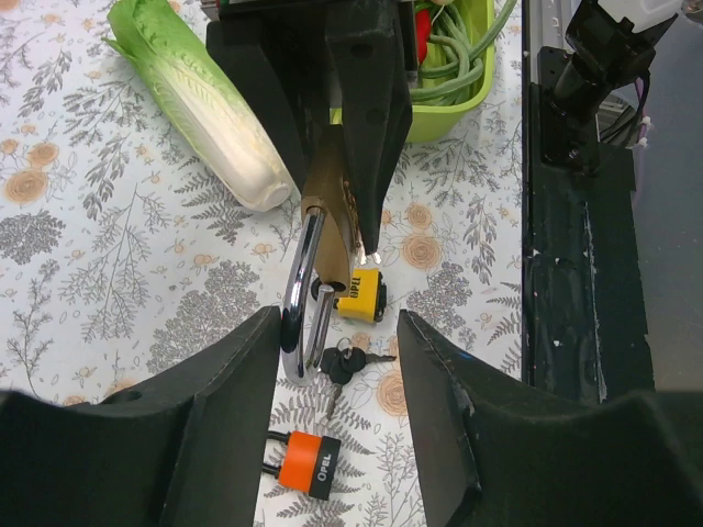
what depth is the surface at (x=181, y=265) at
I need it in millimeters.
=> 417mm
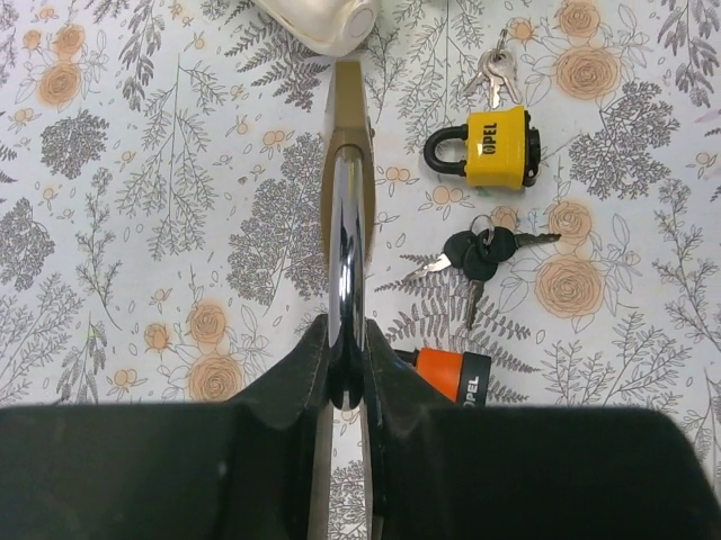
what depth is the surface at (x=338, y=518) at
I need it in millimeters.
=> 269mm
